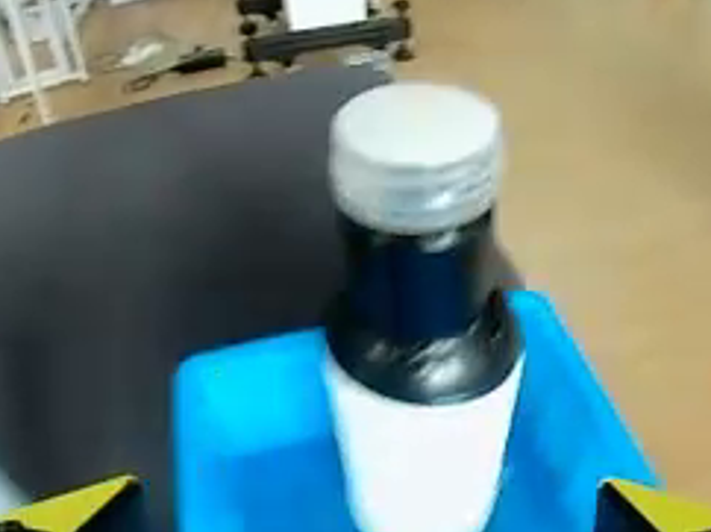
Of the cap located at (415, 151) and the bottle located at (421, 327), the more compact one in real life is the cap.
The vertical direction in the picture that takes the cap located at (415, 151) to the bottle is down.
